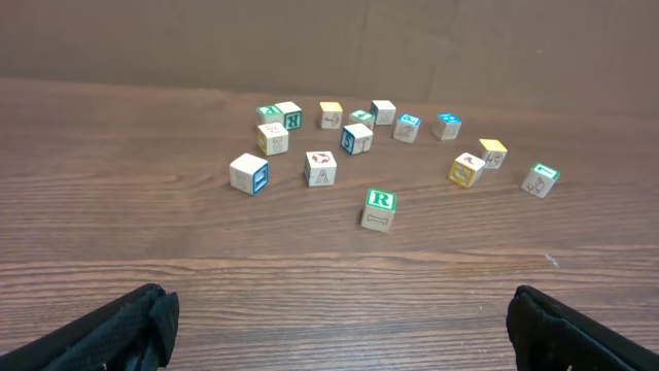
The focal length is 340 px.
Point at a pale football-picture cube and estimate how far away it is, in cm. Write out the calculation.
Location: (248, 169)
Endpoints: (230, 174), (268, 174)
Size in pixels = 268 - 230 = 38 px
Physical size ≈ 4.1 cm
Distance from the camera = focal length * physical size / size in pixels = 340 * 4.1 / 38 = 36.7 cm
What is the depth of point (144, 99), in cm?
51.9
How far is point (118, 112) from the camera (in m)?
0.477
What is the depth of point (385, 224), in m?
0.341
